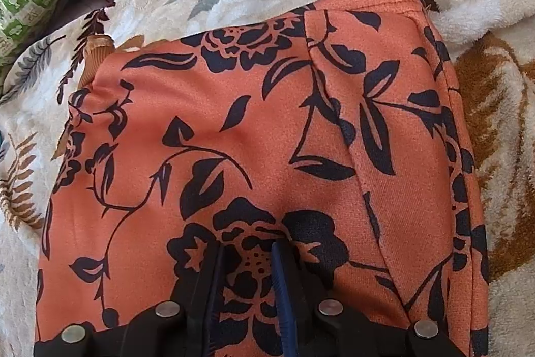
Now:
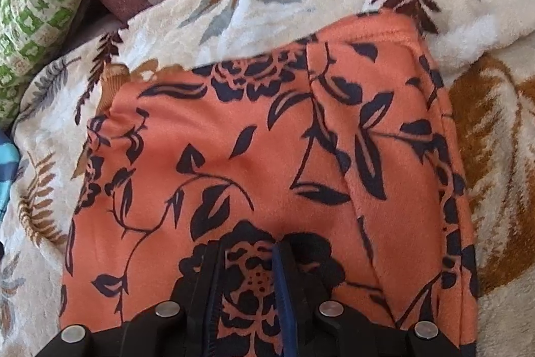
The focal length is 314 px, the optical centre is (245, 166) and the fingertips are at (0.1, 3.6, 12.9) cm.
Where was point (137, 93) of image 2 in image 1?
[121, 65]
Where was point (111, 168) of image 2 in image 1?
[92, 144]
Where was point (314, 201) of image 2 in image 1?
[316, 176]
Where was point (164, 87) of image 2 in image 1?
[150, 57]
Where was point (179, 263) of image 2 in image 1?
[167, 244]
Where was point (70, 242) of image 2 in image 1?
[47, 223]
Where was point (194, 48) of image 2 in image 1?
[182, 23]
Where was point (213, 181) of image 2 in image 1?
[204, 154]
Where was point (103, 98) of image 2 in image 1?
[86, 71]
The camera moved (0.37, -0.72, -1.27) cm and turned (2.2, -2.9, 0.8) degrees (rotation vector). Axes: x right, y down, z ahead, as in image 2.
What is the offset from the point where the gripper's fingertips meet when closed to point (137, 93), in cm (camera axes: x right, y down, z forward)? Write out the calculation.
Match in image 1: (121, 65)
Lens distortion: too large to triangulate
Depth ≈ 20.3 cm
Right of the camera ≈ -7.5 cm
Down from the camera ≈ -5.0 cm
Offset = (right, down, depth) - fingertips = (-7.5, -5.0, 20.3) - (0.1, 3.6, 12.9) = (-7.6, -8.6, 7.4) cm
If I closed now, would that point be between the fingertips? no
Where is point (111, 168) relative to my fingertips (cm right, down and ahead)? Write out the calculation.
Match in image 1: (92, 144)
Lens distortion: too large to triangulate
Depth ≈ 21.1 cm
Right of the camera ≈ -9.6 cm
Down from the camera ≈ 0.2 cm
Offset = (right, down, depth) - fingertips = (-9.6, 0.2, 21.1) - (0.1, 3.6, 12.9) = (-9.7, -3.4, 8.2) cm
If I closed now, would that point be between the fingertips? no
